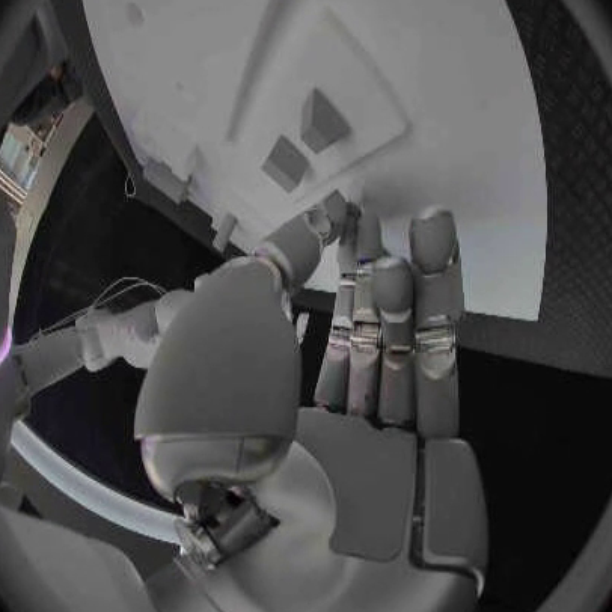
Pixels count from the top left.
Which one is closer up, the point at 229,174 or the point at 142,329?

the point at 229,174

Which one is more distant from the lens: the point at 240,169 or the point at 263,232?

the point at 263,232

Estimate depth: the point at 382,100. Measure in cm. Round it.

6 centimetres

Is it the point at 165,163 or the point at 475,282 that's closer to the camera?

the point at 475,282

